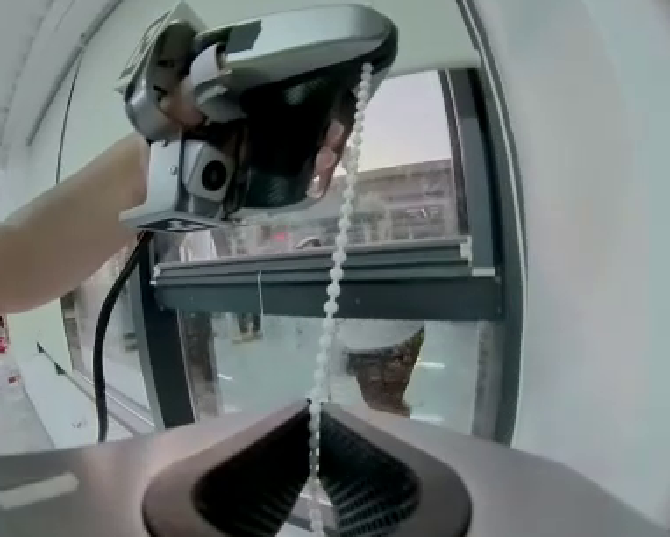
[request] Which of point (x=390, y=423) and point (x=418, y=374) is at the front, depth-wise?
[reply] It's point (x=390, y=423).
[request] between point (x=484, y=176) and point (x=316, y=297) which is further from camera
[reply] Point (x=316, y=297) lies farther out.
[request] Next, the distance between point (x=390, y=423) and point (x=155, y=304). Measure in centimetres.
[reply] They're about 80.9 centimeters apart.
[request] What's the camera depth reading for point (x=334, y=476) (centimetres)?
[reply] About 8.7 centimeters.
[request] What is the depth value of point (x=155, y=304) (centimetres)?
[reply] Around 67.7 centimeters.
[request] What's the depth of point (x=541, y=207) in this frame (centimetres)?
[reply] Around 29.9 centimeters.
[request] How far is point (x=541, y=207) away from point (x=418, y=374) (centimetres)?
[reply] About 36.0 centimeters, straight-line.
